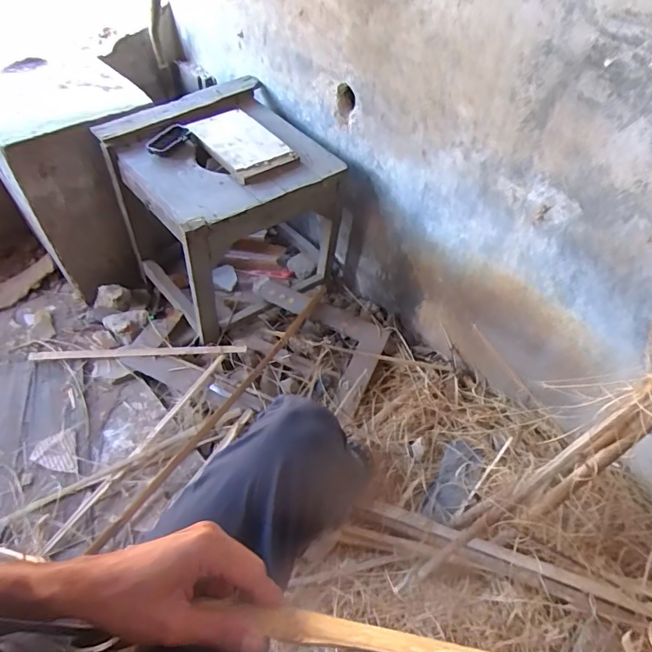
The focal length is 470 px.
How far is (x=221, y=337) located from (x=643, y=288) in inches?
37.38

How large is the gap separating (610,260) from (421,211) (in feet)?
1.40

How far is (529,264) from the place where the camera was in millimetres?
932

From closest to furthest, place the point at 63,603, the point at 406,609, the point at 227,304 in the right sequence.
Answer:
the point at 63,603 < the point at 406,609 < the point at 227,304

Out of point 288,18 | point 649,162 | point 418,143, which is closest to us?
point 649,162

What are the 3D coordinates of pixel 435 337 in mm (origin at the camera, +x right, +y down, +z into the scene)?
(299, 33, 1266)

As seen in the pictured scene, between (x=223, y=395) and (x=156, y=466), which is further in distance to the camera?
(x=223, y=395)

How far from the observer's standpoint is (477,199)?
958 millimetres

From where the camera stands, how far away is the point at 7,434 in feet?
3.56

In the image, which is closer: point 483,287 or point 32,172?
point 483,287

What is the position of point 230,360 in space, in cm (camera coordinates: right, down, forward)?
(-25.1, 8.9, 121.7)

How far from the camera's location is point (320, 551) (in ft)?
3.01

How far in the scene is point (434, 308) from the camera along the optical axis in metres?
1.22

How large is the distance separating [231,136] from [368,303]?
0.61 m

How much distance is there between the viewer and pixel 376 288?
138.4 centimetres

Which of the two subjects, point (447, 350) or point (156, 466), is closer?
point (156, 466)

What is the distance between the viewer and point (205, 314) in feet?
3.76

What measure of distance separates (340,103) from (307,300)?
0.52 m

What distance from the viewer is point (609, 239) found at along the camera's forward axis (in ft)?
2.58

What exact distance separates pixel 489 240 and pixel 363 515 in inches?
24.81

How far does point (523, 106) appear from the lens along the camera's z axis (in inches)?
30.62

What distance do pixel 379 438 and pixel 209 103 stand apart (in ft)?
3.13

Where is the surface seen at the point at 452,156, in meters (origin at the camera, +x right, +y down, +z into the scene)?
(0.258, -0.345, 0.946)
